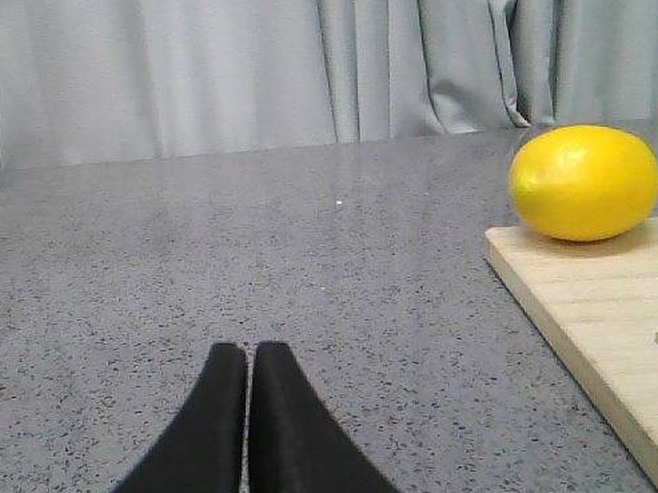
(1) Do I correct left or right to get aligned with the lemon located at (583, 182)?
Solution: Right
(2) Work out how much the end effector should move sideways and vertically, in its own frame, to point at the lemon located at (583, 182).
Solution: 17.3 cm right and 3.7 cm down
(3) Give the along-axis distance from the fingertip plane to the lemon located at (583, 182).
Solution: 22.0 cm
